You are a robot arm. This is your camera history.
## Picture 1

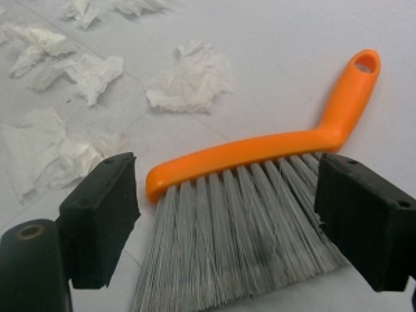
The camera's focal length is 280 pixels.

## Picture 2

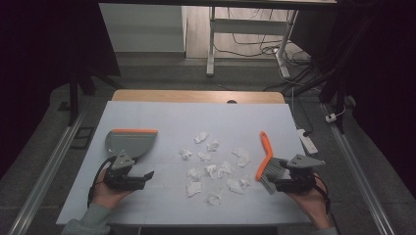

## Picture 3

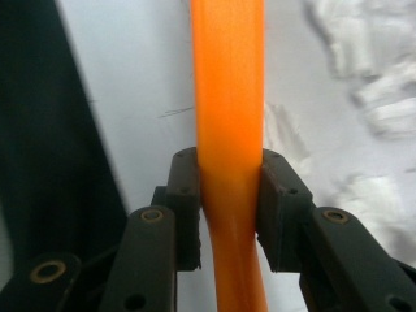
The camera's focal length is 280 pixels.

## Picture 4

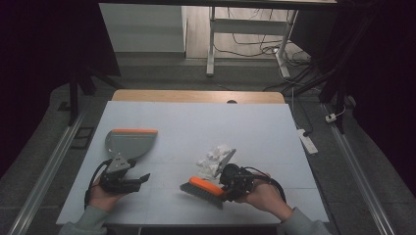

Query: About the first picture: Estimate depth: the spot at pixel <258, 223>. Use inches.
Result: 5.4
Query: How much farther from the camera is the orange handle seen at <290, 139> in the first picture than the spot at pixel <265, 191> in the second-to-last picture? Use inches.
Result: 3.1
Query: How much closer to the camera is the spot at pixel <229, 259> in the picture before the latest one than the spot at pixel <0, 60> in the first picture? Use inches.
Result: 4.8
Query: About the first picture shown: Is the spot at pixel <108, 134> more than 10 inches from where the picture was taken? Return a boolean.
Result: false
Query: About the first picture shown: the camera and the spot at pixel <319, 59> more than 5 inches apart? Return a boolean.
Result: true
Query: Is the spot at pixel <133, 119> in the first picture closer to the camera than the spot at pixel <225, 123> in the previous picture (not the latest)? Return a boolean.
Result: false
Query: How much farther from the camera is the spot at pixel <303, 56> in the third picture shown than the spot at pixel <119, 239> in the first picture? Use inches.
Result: 3.1
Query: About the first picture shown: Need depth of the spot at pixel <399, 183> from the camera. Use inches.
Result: 6.9
